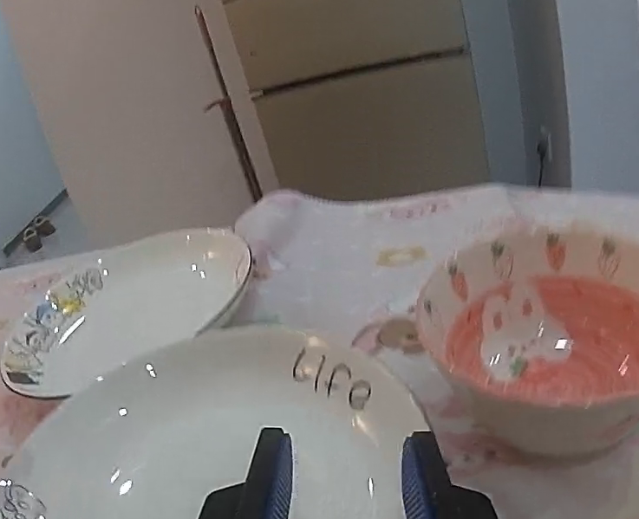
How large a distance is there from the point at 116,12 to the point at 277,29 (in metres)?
0.784

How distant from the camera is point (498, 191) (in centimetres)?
43.5

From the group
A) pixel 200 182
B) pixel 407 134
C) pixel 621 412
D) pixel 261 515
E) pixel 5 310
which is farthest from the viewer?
pixel 200 182

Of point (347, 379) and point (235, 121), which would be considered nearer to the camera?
point (347, 379)

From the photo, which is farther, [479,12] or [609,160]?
[479,12]

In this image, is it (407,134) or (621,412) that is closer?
(621,412)

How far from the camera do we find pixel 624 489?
0.177 m

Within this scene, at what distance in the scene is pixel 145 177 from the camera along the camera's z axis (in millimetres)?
1856

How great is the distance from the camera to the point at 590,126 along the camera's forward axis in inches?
49.39

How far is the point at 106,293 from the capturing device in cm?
43.2

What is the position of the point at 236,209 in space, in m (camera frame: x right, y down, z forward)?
(-0.289, -0.176, 1.836)

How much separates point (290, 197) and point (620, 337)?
30.7 centimetres

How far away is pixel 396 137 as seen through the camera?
4.057 ft

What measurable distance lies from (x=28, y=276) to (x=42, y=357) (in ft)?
0.750

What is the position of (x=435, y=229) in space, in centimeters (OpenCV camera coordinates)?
(9.0, -2.4, 40.7)

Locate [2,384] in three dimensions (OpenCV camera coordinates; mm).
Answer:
(-254, 93, 361)

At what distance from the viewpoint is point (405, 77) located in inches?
45.80

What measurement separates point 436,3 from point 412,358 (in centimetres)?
103.2

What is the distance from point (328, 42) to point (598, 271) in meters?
1.034

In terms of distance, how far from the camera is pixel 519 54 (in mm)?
1522

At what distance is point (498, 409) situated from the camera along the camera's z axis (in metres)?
0.174

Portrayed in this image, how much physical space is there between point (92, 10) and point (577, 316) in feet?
5.949

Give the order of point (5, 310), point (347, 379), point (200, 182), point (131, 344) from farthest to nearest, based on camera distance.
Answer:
1. point (200, 182)
2. point (5, 310)
3. point (131, 344)
4. point (347, 379)
